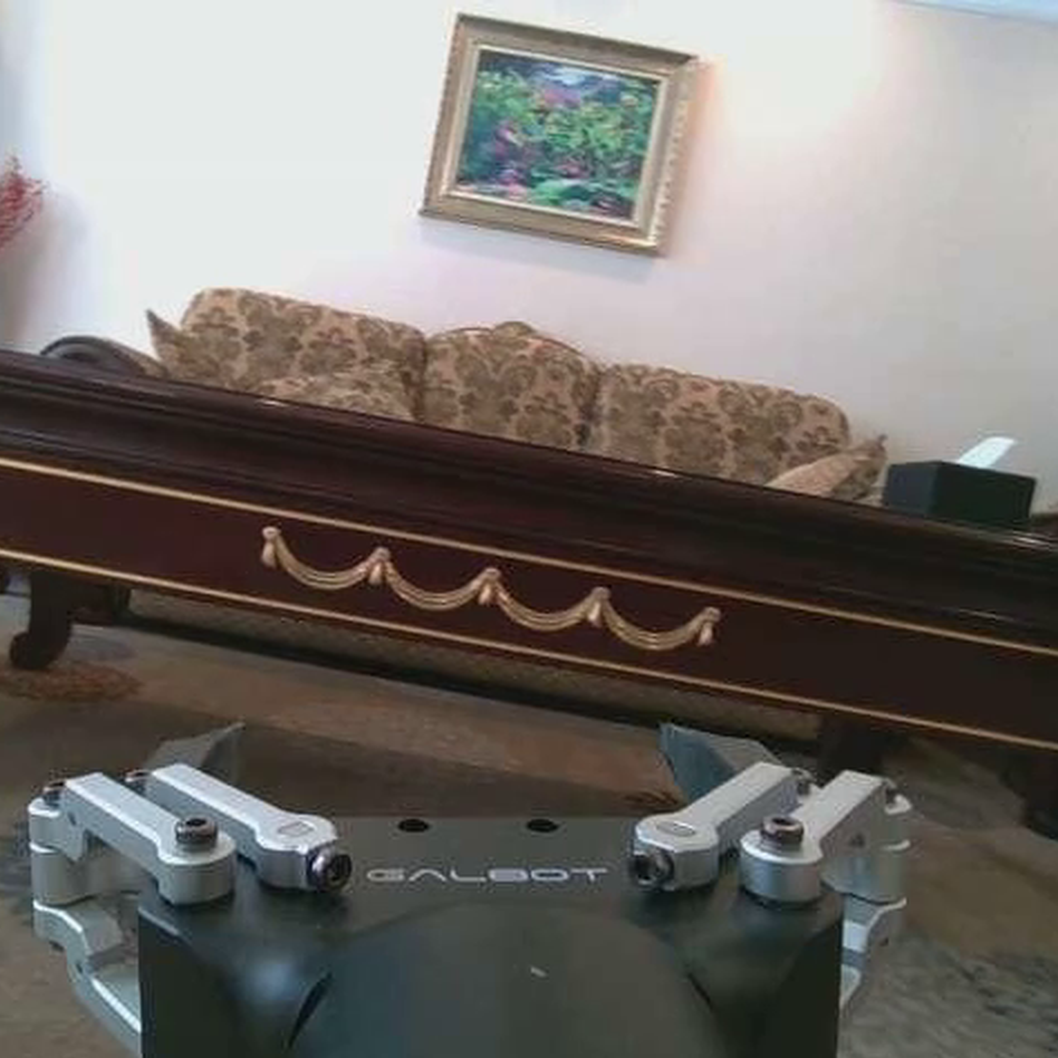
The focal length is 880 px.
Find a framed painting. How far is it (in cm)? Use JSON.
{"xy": [561, 123], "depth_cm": 285.4}
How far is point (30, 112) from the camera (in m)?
2.923
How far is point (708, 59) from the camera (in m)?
2.832
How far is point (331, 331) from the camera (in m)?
2.629
